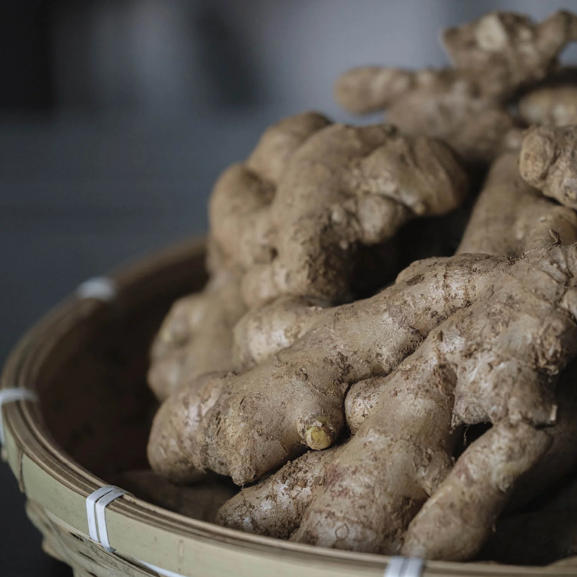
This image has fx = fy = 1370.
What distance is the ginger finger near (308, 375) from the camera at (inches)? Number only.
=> 15.8
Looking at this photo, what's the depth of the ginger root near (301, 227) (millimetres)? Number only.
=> 436
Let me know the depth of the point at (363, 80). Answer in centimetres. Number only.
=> 51.1
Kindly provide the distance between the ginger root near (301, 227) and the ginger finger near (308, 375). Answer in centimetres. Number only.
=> 5.8
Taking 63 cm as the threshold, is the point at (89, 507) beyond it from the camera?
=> no
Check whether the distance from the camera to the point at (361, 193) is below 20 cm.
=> no
